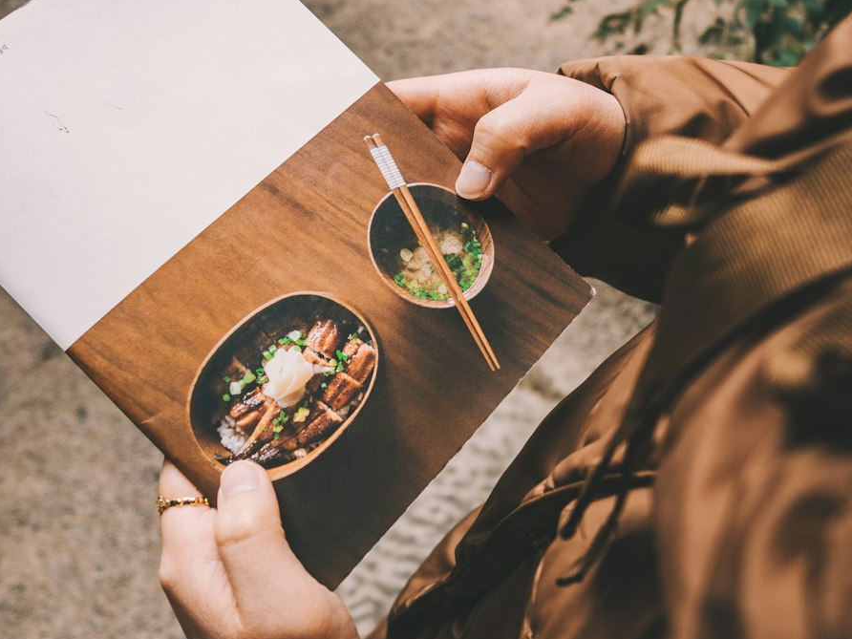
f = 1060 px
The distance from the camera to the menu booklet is 377 mm.
